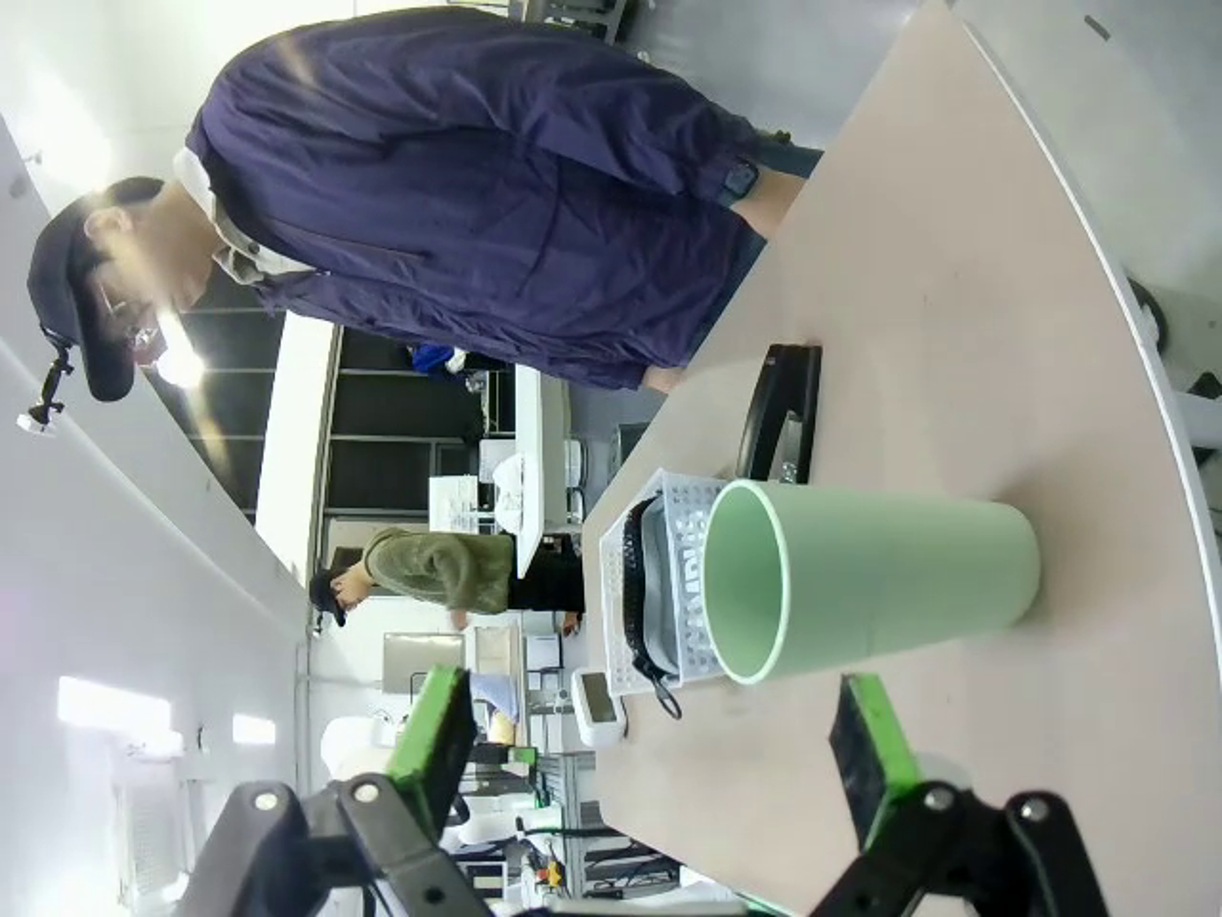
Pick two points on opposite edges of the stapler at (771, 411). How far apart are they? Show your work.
True size ≈ 5.1 cm
Edge pixels: (749, 409), (813, 416)
Size in pixels = √((813 − 749)² + (416 − 409)²) = 64 px
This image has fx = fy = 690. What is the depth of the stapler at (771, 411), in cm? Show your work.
Distance = focal length × true size ÷ size in pixels = 690 × 5.1 ÷ 64 = 55.0 cm
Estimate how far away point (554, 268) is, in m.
0.712
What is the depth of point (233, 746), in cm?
328.7
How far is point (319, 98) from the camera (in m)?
0.570
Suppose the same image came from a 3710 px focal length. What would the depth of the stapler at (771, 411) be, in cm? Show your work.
Distance = focal length × true size ÷ size in pixels = 3710 × 5.1 ÷ 64 = 295.6 cm
